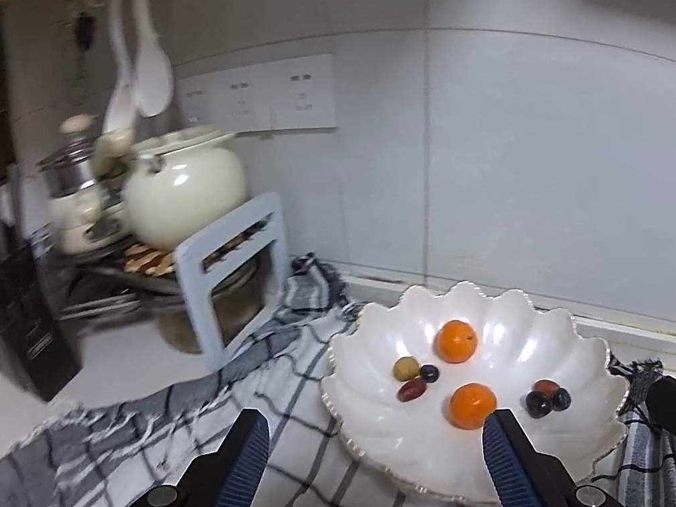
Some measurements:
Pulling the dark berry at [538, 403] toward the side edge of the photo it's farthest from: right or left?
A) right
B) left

B

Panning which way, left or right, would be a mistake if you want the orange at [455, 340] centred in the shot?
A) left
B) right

A

